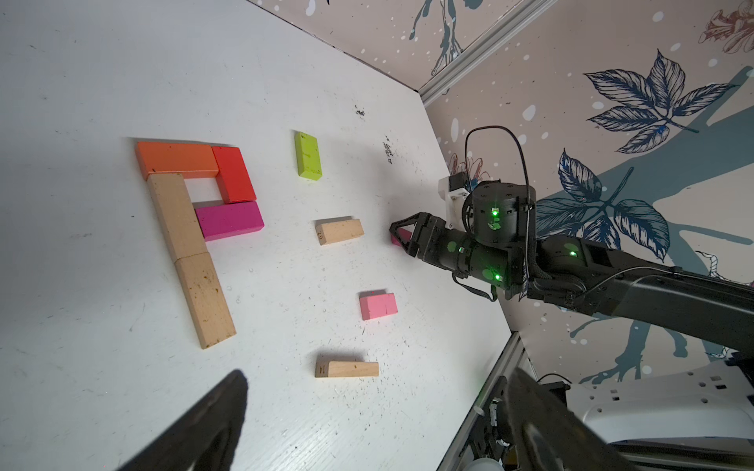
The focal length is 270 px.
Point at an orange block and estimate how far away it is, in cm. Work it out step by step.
Pixel: (163, 157)
Opposite edges: (176, 143), (177, 172)
Span in pixels = sqrt((177 - 176)^2 + (172 - 143)^2) = 29 px
Actual span: about 2.8 cm
Depth = focal length * actual span / span in pixels = 270 * 2.8 / 29 = 26.1 cm
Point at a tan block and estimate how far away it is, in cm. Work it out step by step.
Pixel: (208, 306)
Opposite edges: (191, 255), (219, 341)
Span in pixels = sqrt((219 - 191)^2 + (341 - 255)^2) = 90 px
Actual span: about 7.4 cm
Depth = focal length * actual span / span in pixels = 270 * 7.4 / 90 = 22.2 cm
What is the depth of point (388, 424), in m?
0.339
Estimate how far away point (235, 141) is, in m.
0.317
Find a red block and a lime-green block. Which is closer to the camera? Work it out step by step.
Red block: at (234, 183), depth: about 28.2 cm
Lime-green block: at (307, 151), depth: about 37.6 cm
Depths: 28.2 < 37.6
Closer: red block
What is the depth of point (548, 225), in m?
0.665
